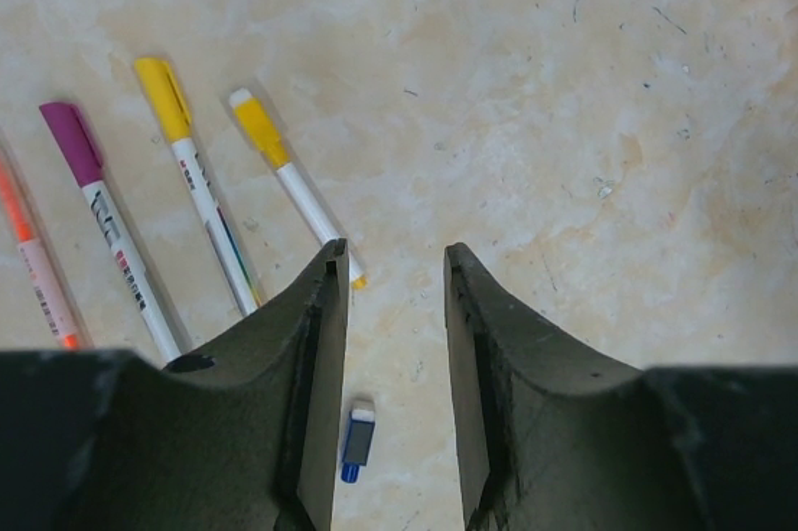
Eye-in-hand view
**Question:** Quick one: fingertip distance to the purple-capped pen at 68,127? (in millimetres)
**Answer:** 194 mm.

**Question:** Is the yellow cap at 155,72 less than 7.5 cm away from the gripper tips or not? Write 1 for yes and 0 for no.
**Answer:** 0

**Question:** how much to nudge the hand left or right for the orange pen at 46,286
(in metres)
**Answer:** Left by 0.165 m.

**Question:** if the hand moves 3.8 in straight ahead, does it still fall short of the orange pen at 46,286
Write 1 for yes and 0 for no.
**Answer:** 0

